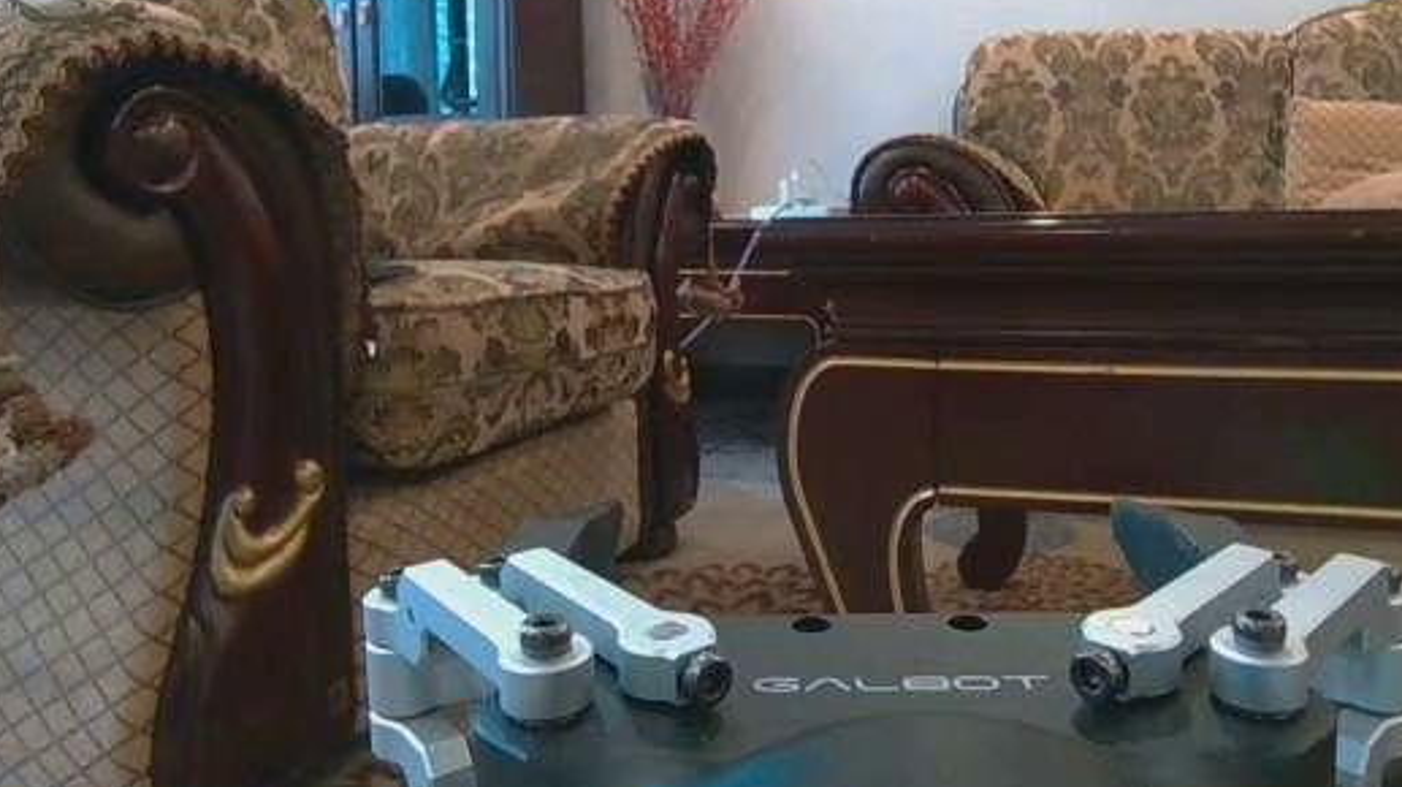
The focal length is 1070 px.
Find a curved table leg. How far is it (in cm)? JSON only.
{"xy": [855, 413], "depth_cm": 78.1}
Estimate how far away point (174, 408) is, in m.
0.782
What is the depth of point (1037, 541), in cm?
165.7
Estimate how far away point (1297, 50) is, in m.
2.388
